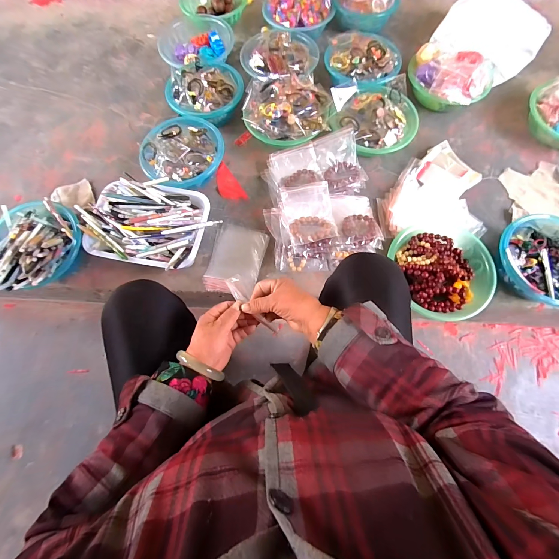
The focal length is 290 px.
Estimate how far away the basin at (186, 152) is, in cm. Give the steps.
Edge pixels: (139, 152), (224, 152)
True size ≈ 23.9 cm
Size in the image = 224 - 139 = 85 px
Distance = focal length * true size / size in the image = 290 * 23.9 / 85 = 81.5 cm
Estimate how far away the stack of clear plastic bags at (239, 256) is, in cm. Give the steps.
Edge pixels: (245, 227), (224, 293)
True size ≈ 17.8 cm
Size in the image = sqrt((245 - 224)^2 + (293 - 227)^2) = 69 px
Distance = focal length * true size / size in the image = 290 * 17.8 / 69 = 74.8 cm
